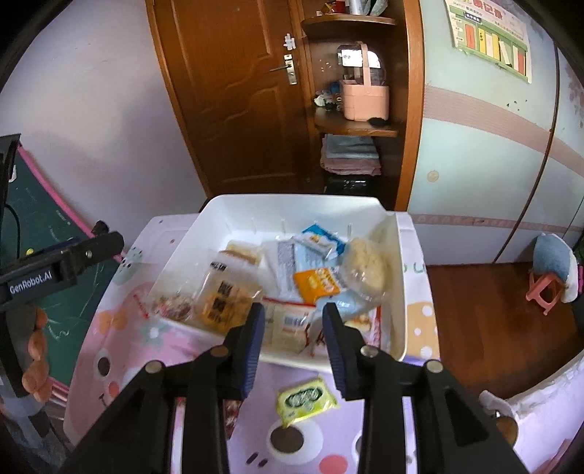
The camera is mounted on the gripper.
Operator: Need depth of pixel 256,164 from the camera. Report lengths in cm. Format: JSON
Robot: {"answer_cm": 142.7}
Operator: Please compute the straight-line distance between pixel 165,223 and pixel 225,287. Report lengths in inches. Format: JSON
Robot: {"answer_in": 14.5}
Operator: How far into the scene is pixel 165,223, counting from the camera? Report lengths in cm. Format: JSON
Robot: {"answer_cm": 51.5}
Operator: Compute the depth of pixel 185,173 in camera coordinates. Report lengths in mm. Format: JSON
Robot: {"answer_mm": 1370}
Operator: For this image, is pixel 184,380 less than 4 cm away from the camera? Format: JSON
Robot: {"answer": false}
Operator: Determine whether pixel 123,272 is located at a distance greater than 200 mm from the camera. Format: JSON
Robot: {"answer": true}
